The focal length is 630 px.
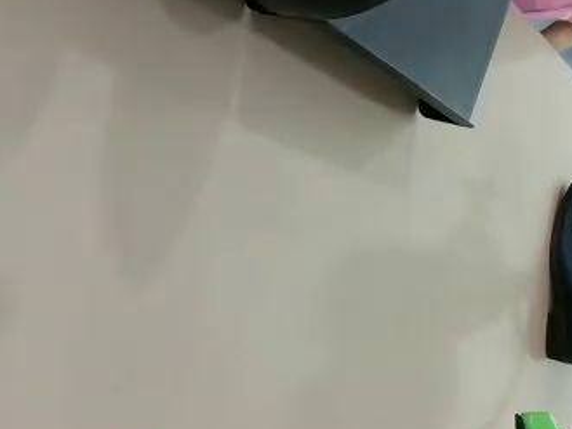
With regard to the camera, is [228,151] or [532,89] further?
[532,89]

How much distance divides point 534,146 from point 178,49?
0.582m

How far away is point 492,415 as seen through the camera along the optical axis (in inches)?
28.71

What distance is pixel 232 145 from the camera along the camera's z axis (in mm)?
429

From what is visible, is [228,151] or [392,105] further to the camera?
[392,105]

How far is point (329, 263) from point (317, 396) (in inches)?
4.26

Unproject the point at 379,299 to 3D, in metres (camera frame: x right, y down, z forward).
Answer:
(0.083, 0.075, 0.552)

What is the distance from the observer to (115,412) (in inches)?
14.10

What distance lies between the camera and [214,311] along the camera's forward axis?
1.369 feet

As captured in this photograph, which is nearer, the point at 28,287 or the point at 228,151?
the point at 28,287

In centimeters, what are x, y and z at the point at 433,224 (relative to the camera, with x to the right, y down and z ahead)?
(14.7, 0.9, 61.7)

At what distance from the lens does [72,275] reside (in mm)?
342

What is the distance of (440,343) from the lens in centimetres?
63.1

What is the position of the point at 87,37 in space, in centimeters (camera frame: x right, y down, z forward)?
(-11.6, -10.4, 34.7)

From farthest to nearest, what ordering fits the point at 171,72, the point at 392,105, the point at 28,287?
1. the point at 392,105
2. the point at 171,72
3. the point at 28,287

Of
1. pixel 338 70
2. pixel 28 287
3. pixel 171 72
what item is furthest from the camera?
pixel 338 70

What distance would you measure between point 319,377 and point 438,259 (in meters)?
0.204

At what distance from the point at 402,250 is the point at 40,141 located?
0.355 meters

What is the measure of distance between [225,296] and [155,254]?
0.065m

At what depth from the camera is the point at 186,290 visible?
0.401 metres

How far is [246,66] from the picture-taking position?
0.437m

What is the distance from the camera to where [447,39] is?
494 millimetres

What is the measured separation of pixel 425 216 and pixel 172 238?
0.297 m
